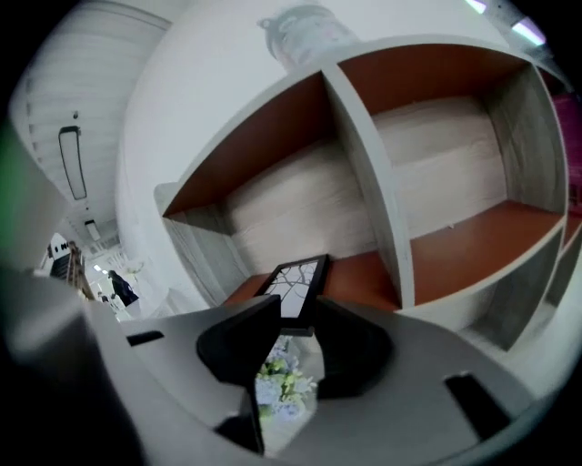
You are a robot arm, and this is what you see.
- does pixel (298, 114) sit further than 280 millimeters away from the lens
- No.
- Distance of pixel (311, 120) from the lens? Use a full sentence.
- In camera coordinates, pixel (311, 120) has a depth of 13.9 centimeters.
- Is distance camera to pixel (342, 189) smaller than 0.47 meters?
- Yes.
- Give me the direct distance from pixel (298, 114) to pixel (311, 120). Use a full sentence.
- The direct distance between pixel (298, 114) and pixel (311, 120) works out to 2.6 centimeters.
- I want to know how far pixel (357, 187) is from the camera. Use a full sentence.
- From the lens, pixel (357, 187) is about 19.7 centimeters away.
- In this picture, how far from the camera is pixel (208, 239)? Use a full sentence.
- The camera is separated from pixel (208, 239) by 27.1 centimeters.
